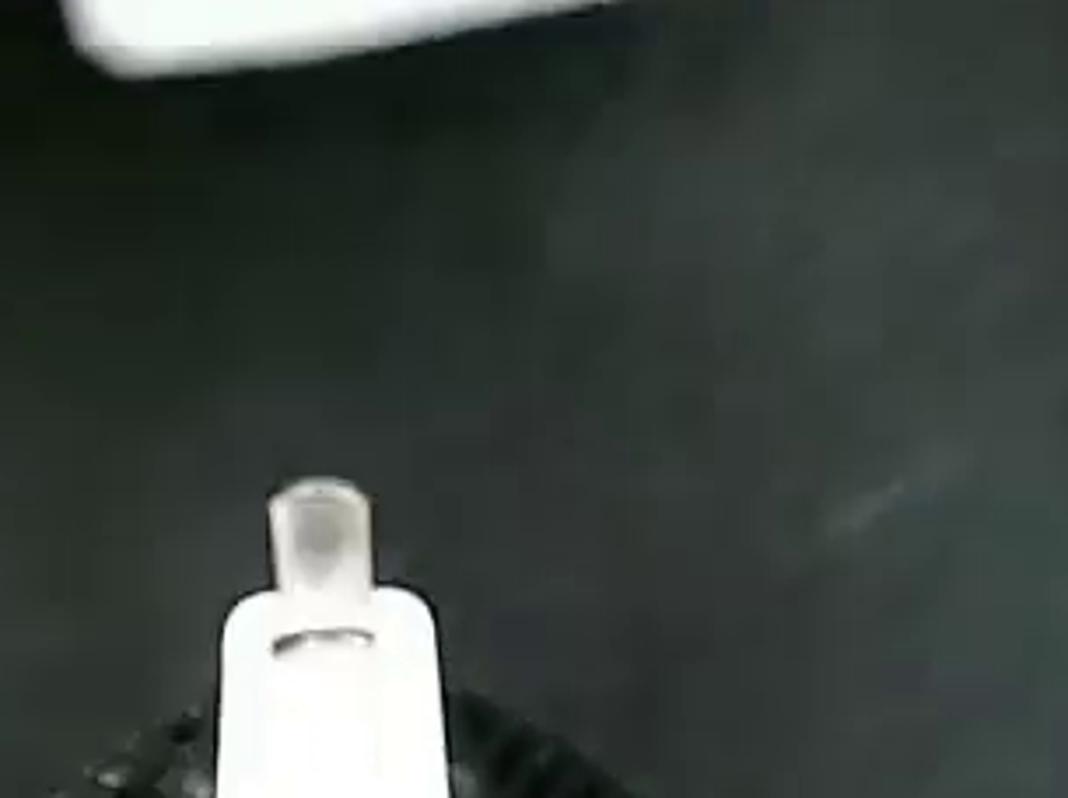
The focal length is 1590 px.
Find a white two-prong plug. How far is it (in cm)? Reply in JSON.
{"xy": [320, 691], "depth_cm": 11.3}
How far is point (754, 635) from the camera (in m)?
0.164
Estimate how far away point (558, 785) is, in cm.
12.0
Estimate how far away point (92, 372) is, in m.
0.134
